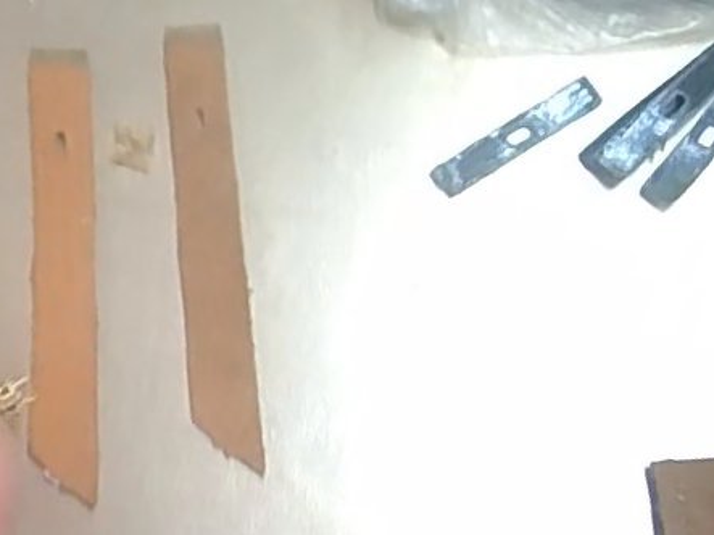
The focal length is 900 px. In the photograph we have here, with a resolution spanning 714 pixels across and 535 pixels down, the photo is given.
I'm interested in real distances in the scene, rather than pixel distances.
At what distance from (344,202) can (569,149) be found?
65 mm

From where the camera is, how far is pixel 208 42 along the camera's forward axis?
0.262 meters

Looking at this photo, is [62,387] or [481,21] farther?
[481,21]

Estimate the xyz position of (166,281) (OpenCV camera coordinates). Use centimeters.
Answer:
(-5.1, 0.4, 24.2)

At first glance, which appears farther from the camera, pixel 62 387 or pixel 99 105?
pixel 99 105

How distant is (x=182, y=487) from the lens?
22.3 centimetres

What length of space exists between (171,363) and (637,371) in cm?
12.1

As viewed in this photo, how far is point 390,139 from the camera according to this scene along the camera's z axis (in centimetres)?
25.4

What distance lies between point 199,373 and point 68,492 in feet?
0.140

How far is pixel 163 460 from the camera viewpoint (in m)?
0.226

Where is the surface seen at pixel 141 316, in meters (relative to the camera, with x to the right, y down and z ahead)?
(-0.057, 0.013, 0.240)

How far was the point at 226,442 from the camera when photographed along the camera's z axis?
0.225m

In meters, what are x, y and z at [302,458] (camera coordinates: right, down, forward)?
(-0.014, 0.048, 0.225)

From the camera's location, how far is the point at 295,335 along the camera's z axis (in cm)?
23.6

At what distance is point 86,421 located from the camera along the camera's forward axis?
8.92 inches

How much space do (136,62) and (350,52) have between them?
0.205ft

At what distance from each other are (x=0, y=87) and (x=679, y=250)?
19.7cm

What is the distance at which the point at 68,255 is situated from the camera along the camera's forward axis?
242 mm

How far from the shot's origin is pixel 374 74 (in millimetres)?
261

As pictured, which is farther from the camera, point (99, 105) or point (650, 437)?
point (99, 105)

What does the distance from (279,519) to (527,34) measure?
153mm
